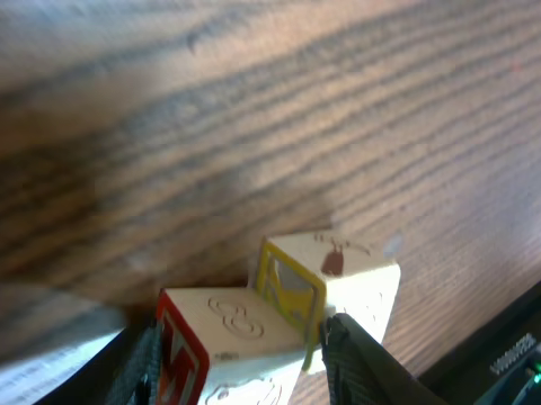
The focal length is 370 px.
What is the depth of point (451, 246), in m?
0.184
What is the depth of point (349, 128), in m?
0.119
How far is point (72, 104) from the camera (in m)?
0.075
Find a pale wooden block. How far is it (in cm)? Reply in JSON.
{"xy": [232, 344], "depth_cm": 8.8}
